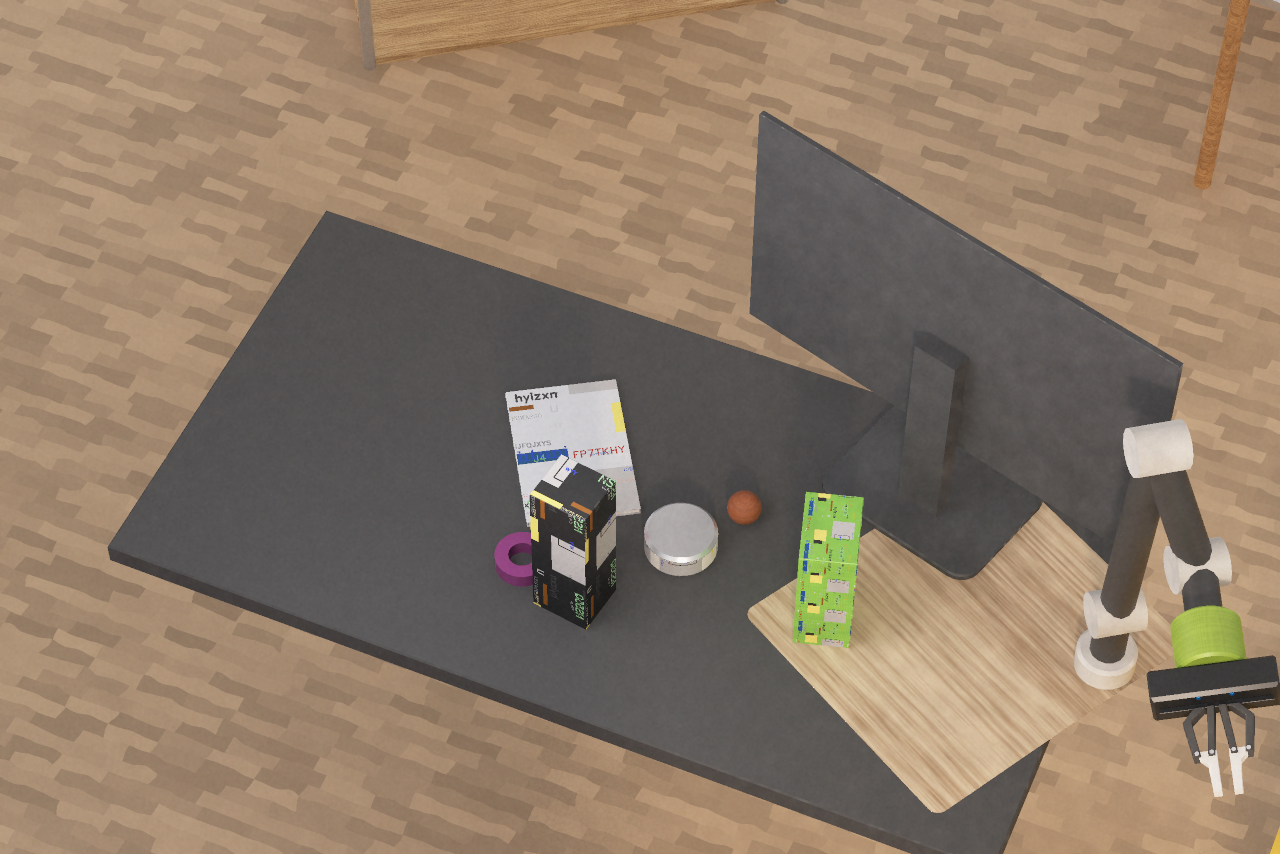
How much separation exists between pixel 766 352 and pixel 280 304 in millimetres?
1194

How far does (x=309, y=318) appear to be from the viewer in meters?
3.972

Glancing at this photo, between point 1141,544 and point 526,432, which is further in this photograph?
point 526,432

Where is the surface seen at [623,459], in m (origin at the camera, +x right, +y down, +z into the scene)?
(-0.019, 0.038, 3.831)

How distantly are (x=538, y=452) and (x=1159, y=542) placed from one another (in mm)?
1299

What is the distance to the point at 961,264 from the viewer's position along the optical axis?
11.423 ft

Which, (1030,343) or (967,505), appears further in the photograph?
(967,505)

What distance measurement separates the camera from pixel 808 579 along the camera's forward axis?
11.755 ft

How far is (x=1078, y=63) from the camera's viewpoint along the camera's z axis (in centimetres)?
537.6

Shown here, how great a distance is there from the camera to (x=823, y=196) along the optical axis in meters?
3.573

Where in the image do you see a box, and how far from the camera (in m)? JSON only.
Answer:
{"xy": [827, 569], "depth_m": 3.564}

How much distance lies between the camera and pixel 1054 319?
3.433 meters

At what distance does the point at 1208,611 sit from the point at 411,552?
94.0 centimetres

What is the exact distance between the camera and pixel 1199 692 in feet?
10.892

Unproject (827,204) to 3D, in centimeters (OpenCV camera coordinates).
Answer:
(20.6, -24.4, 357.8)

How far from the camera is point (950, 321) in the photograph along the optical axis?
356.2cm

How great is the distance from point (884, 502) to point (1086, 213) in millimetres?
1507

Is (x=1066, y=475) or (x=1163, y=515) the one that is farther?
(x=1066, y=475)
